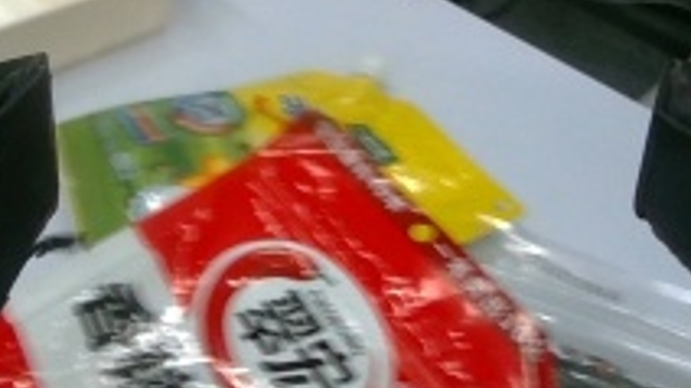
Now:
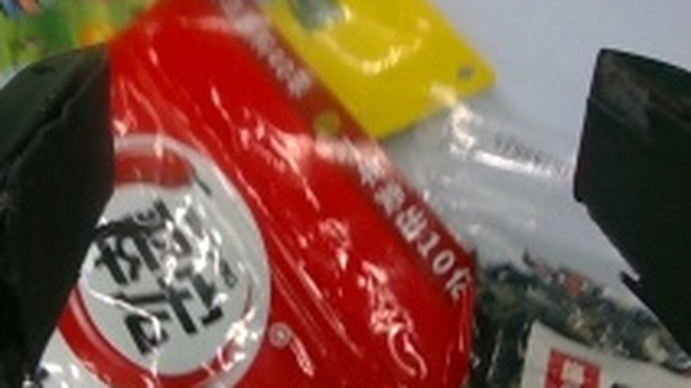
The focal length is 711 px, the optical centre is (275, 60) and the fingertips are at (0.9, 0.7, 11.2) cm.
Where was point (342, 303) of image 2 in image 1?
[449, 366]
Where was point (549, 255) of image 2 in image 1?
[579, 347]
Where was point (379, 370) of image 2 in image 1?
out of view
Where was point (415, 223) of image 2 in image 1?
[494, 306]
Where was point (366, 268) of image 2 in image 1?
[465, 339]
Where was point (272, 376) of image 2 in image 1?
out of view
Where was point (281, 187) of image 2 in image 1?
[388, 279]
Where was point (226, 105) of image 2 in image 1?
[335, 217]
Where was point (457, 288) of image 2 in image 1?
[540, 353]
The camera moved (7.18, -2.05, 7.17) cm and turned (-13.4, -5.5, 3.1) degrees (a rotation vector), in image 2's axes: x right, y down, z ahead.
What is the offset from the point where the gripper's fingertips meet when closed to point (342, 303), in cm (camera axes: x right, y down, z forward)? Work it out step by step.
Match in image 1: (449, 366)
Lens distortion: small
Corrected for the turn = (449, 366) rotated by (13.4, 5.5, -3.1) degrees = (520, 179)
Parallax in x = 520 - 342 = 178 px
Pixels from centre = 520 - 275 = 245 px
Depth = (focal length * move right - pixels from centre * move ahead) / parallax = (711 * 7.18 - 245 * 7.17) / 178 = (5104.98 - 1756.65) / 178 = 3348.33 / 178 = 18.8 cm
Right of the camera = (x - centre x) * depth / focal length = (342 - 275) * 18.8 / 711 = 1.8 cm
Down from the camera = (y - centre y) * depth / focal length = (303 - 60) * 18.8 / 711 = 6.4 cm
Offset = (right, down, depth) - fingertips = (1.8, 6.4, 18.8) - (0.9, 0.7, 11.2) = (0.9, 5.7, 7.6) cm
If I closed now, would that point be between the fingertips? no
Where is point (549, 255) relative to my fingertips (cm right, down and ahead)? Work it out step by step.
Match in image 1: (579, 347)
Lens distortion: small
Corrected for the turn = (579, 347) rotated by (13.4, 5.5, -3.1) degrees = (652, 158)
Parallax in x = 652 - 549 = 103 px
Pixels from centre = 652 - 275 = 377 px
Depth = (focal length * move right - pixels from centre * move ahead) / parallax = (711 * 7.18 - 377 * 7.17) / 103 = (5104.98 - 2703.09) / 103 = 2401.89 / 103 = 23.3 cm
Right of the camera = (x - centre x) * depth / focal length = (549 - 275) * 23.3 / 711 = 9.0 cm
Down from the camera = (y - centre y) * depth / focal length = (255 - 60) * 23.3 / 711 = 6.4 cm
Offset = (right, down, depth) - fingertips = (9.0, 6.4, 23.3) - (0.9, 0.7, 11.2) = (8.1, 5.7, 12.1) cm
If I closed now, would that point be between the fingertips? no
